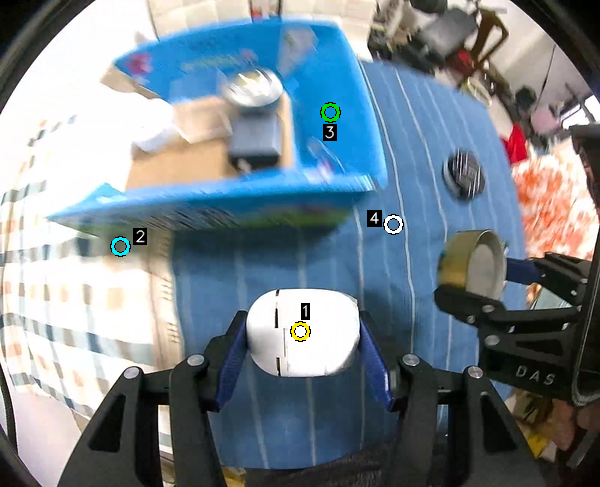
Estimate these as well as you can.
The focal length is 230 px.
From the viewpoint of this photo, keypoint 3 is 22.0 centimetres away.
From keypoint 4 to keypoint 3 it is 16.5 centimetres.
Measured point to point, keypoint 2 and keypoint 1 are 30.0 centimetres apart.
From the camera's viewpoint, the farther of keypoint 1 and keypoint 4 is keypoint 4.
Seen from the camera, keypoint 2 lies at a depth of 25.2 centimetres.
